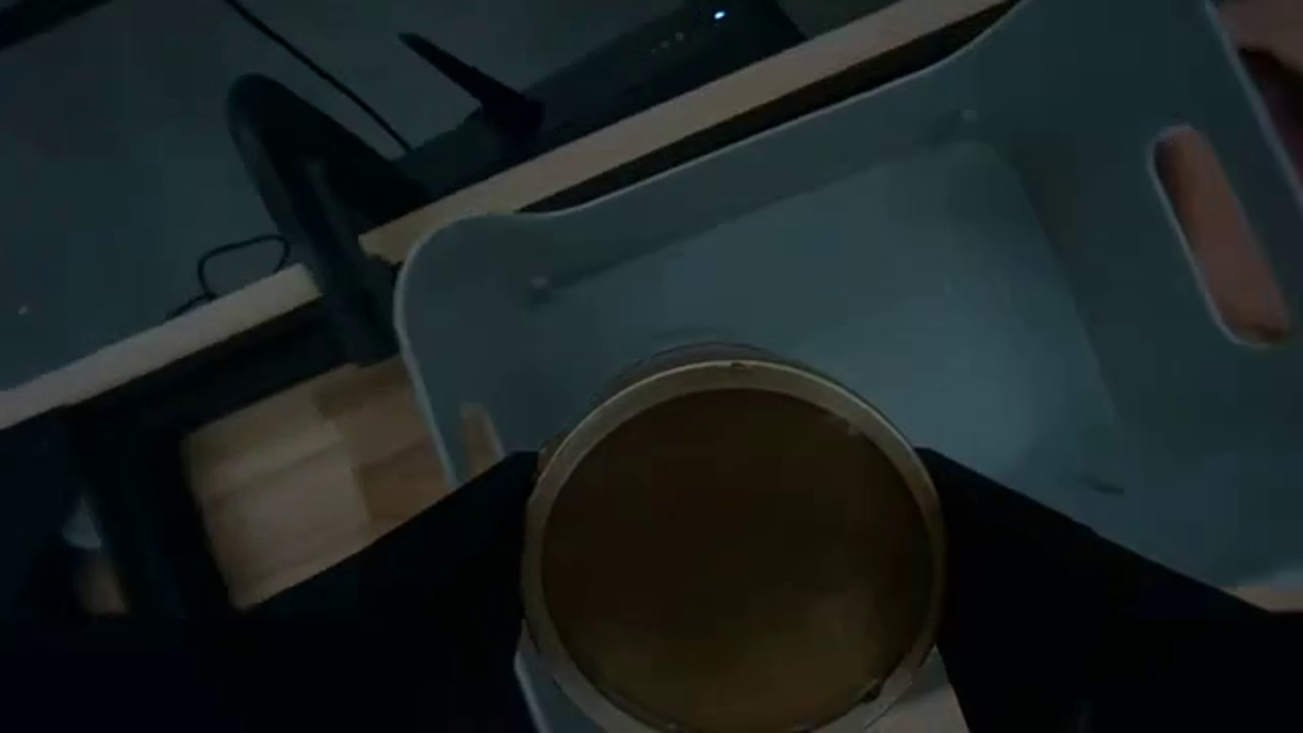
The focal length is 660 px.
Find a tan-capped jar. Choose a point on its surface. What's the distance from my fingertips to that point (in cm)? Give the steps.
Where the fingertips would meet: at (717, 487), depth ≈ 11.0 cm
Tan-capped jar: at (735, 540), depth ≈ 9.0 cm
Forward = object depth − fingertip depth = 9.0 − 11.0 = -2.0 cm
Right of the fingertips ≈ 0.1 cm
Down from the fingertips ≈ 0.4 cm
Distance = √(forward² + right² + down²) = √((-2.0)² + 0.1² + 0.4²) = 2.0 cm
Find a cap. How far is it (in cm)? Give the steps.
Location: (560, 609)
Edge pixels: (526, 545), (943, 545)
Span in pixels = 943 − 526 = 417 px
Actual span ≈ 5.6 cm
Depth = focal length × actual span ÷ span in pixels = 660 × 5.6 ÷ 417 = 8.9 cm
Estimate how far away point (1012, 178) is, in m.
0.22
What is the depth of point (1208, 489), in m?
0.17
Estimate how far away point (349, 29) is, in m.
1.13
